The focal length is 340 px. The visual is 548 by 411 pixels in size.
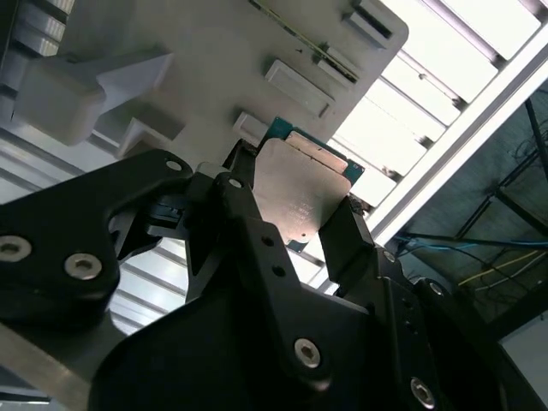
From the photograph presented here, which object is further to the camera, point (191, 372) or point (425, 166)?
point (425, 166)

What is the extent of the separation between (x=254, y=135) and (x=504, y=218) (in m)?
1.32

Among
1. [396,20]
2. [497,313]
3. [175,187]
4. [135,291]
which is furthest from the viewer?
[497,313]

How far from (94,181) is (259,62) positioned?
0.678 feet

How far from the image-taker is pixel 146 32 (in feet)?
0.83

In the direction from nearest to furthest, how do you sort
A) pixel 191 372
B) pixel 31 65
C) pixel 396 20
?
1. pixel 191 372
2. pixel 31 65
3. pixel 396 20

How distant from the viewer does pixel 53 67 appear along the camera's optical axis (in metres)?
0.14

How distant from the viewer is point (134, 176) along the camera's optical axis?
94mm

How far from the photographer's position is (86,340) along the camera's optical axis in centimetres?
6.1

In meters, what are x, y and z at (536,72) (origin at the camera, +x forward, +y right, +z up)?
(0.267, 0.210, 0.104)

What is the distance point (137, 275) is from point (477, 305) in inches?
60.76

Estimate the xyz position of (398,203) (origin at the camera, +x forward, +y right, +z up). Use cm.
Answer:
(32.5, 12.1, 0.0)

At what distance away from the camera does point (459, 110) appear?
0.933 ft

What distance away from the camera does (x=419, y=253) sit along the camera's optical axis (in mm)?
1310

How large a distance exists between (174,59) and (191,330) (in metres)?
0.24

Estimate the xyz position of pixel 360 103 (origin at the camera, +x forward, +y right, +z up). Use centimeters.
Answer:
(28.1, 7.3, 8.3)

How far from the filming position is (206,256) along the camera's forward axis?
0.10 metres

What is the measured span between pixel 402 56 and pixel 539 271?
5.023 ft

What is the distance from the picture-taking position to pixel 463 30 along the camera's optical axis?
0.26 metres

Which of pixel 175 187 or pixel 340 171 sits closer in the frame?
pixel 175 187

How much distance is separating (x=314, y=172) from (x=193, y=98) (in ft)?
0.56

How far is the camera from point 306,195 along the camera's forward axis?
15.0 cm
